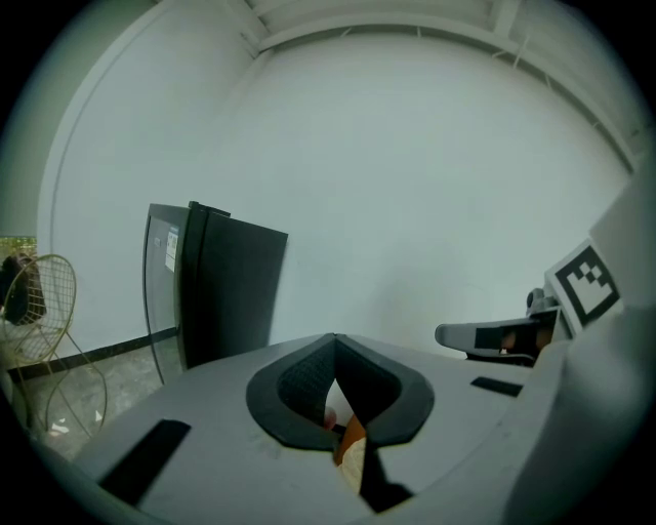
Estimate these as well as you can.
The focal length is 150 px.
The photo places the spot at 206,281 at a depth of 0.299 metres.
The photo places the spot at 317,130 at a depth of 0.594 metres.
The photo places the spot at 378,282 at a depth of 0.538 metres.
The photo places the spot at 202,260 at a depth of 0.279 metres.
The photo places the spot at 217,151 at a depth of 0.758 metres.
The photo places the spot at 278,211 at a depth of 0.643 metres.
distance from the spot at 285,265 to the spot at 217,151 is roughly 0.933 metres
In camera coordinates, the spot at 285,265 has a depth of 0.643 metres.
